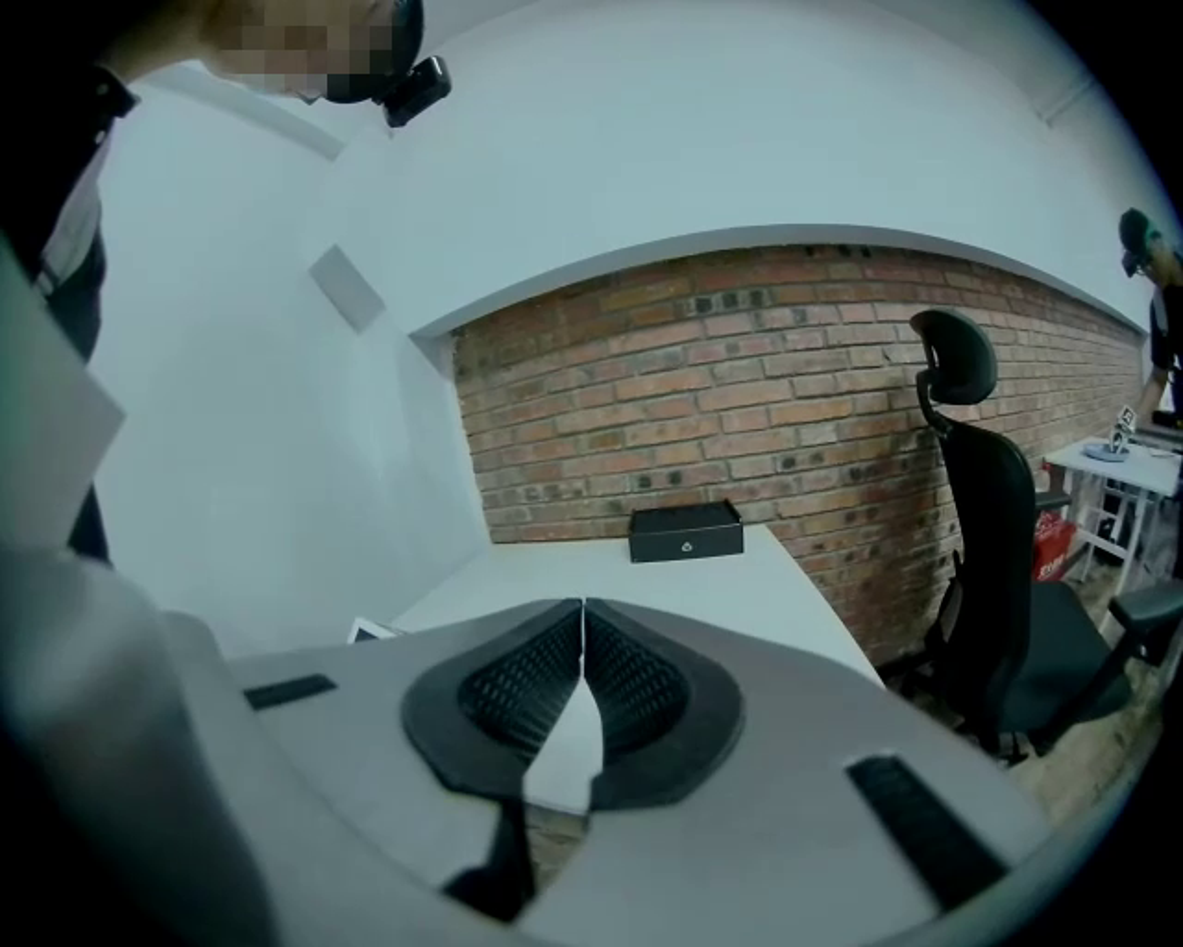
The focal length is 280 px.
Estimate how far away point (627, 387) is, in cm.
67.4
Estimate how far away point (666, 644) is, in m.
0.073
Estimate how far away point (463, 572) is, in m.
0.693
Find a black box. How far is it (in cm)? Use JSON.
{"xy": [699, 531], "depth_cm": 54.7}
